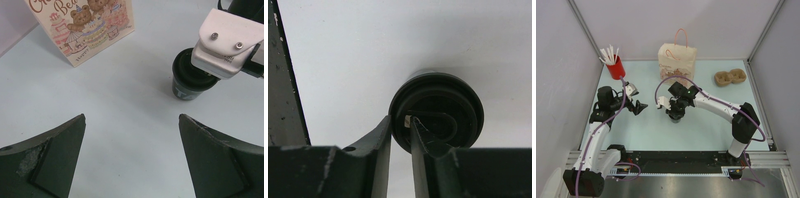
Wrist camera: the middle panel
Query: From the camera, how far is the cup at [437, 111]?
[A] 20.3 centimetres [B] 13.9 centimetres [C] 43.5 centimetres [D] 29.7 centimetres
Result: B
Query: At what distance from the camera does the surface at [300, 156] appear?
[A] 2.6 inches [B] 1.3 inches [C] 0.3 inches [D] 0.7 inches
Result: B
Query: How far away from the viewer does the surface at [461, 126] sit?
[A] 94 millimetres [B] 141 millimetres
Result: B
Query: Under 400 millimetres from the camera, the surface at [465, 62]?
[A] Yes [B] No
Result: A
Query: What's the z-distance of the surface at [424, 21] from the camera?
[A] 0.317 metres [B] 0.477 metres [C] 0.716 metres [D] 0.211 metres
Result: D
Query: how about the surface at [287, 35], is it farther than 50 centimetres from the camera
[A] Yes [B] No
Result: B
